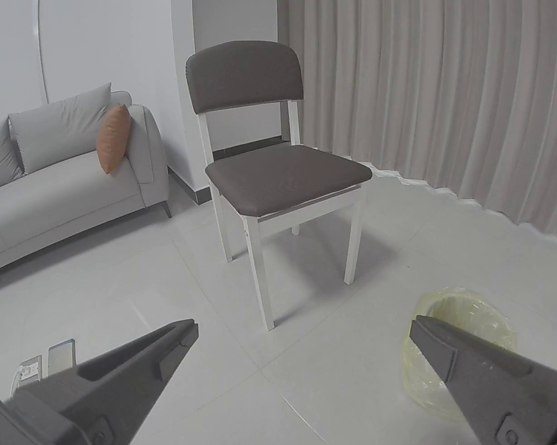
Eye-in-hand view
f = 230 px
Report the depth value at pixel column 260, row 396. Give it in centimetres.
approx. 52.5 centimetres

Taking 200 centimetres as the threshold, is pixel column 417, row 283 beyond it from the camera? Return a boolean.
false

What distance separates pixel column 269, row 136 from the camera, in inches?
approx. 93.9 inches

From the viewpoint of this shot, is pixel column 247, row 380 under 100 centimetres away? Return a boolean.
true

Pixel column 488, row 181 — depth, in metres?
approx. 1.060 metres

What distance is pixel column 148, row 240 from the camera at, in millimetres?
approx. 1128 millimetres

